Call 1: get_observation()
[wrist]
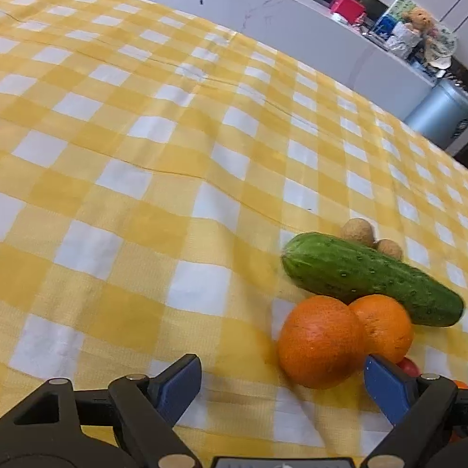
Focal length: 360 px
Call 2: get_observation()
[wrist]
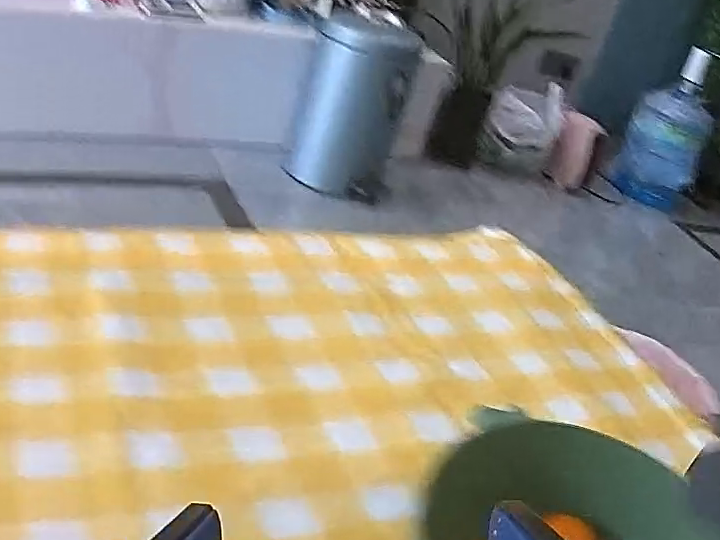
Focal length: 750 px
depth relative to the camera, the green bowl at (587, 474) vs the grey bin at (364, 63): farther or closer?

closer

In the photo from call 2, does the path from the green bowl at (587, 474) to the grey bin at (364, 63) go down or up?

up

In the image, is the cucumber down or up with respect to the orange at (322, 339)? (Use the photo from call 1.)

up

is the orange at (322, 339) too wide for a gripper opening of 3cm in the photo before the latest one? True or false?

true

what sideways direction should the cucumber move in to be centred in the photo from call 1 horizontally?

left

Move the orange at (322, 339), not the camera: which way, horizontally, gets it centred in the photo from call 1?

left

